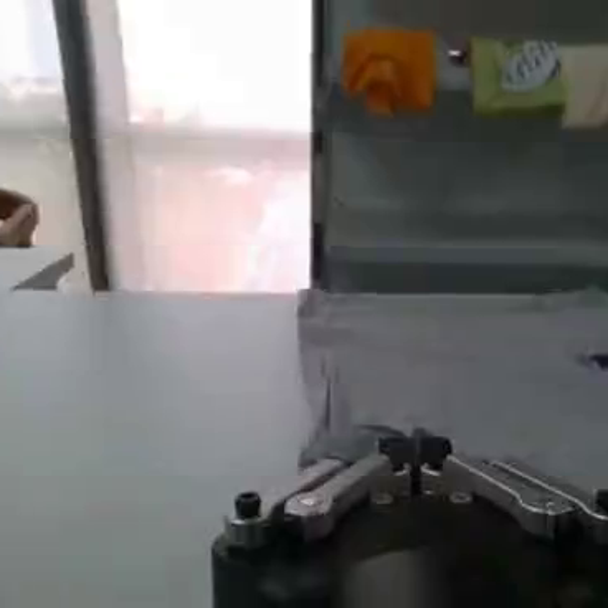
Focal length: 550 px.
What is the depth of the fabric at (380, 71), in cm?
108.2
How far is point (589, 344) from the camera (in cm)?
54.2
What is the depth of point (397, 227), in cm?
132.2
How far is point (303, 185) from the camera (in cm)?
168.9
